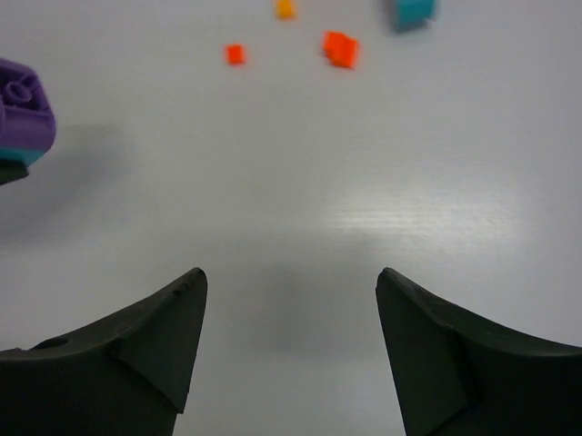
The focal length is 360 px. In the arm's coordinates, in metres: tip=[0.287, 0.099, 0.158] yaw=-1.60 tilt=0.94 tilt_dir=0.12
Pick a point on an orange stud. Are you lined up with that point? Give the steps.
Orange stud: pixel (235, 50)
Going straight down, the gripper lands at: (330, 262)
Error right in the image ≈ -0.084 m
Error up in the image ≈ 0.197 m
Image right, in the arm's axes = (cos(yaw), sin(yaw)) = (cos(-1.60), sin(-1.60)) = (-0.029, -1.000)
Image up, in the arm's axes = (-sin(yaw), cos(yaw)) = (1.000, -0.029)
Move = error right × image right + error up × image up = -0.084 × (-0.029, -1.000) + 0.197 × (1.000, -0.029) = (0.199, 0.078) m
New position = tip + move = (0.287, 0.099) + (0.199, 0.078) = (0.486, 0.177) m
Length of the move = √(0.199² + 0.078²) = 0.214 m
Lined up (within 0.02 m)? 0.214 ≥ 0.02, so no
